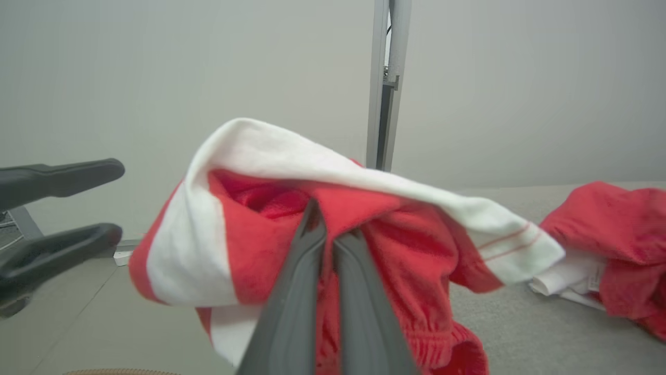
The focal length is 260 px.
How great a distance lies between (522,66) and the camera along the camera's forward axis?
603 mm

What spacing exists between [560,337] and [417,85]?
55.1cm

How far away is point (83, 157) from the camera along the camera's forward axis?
1.966 feet

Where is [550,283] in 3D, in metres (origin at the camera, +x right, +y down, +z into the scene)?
(0.189, 0.084, 0.211)

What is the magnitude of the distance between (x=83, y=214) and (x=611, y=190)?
1.054 meters

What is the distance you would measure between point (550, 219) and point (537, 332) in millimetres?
97

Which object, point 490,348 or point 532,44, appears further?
point 532,44

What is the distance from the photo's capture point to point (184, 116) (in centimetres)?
58.7

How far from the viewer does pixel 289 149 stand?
0.292ft

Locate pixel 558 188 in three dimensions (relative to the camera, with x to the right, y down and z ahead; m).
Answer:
(0.392, 0.005, 0.425)

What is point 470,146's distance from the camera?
2.298 ft

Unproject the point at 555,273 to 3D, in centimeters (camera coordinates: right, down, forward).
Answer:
(19.6, 7.7, 21.4)

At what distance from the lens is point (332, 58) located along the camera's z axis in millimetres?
561

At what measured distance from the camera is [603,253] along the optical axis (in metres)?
0.183

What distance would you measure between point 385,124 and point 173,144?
528 millimetres

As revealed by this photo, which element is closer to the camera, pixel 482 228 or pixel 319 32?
pixel 482 228

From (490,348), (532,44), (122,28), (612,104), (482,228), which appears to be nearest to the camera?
(482,228)

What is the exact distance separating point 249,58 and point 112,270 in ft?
2.416

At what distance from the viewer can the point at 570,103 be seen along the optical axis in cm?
66.1

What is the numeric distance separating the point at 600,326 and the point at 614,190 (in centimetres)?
12.1

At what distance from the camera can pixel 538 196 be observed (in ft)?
1.289

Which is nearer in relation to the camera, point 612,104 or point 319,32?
point 319,32

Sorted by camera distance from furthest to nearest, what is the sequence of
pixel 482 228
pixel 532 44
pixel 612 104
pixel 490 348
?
pixel 612 104
pixel 532 44
pixel 490 348
pixel 482 228
